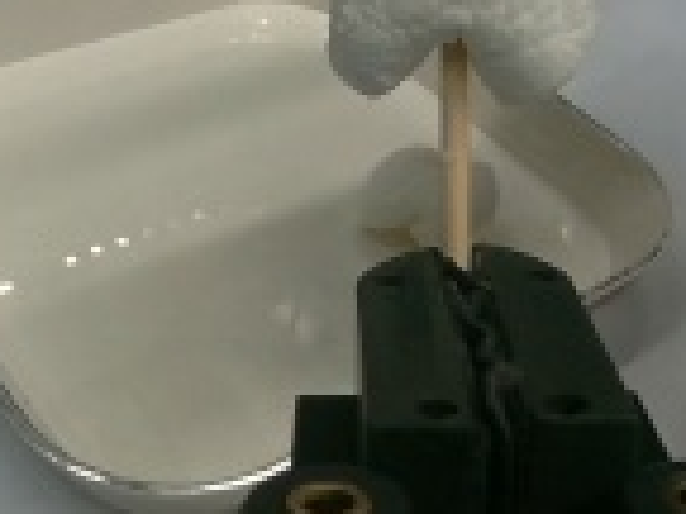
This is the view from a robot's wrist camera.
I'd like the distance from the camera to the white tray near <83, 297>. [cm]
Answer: 21 centimetres
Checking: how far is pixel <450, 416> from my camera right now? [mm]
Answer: 77 millimetres
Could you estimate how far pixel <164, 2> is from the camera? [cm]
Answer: 28 centimetres
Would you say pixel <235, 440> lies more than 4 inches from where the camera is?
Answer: Yes
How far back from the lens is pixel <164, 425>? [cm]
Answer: 19 centimetres
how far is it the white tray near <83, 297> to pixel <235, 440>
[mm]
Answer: 46 millimetres
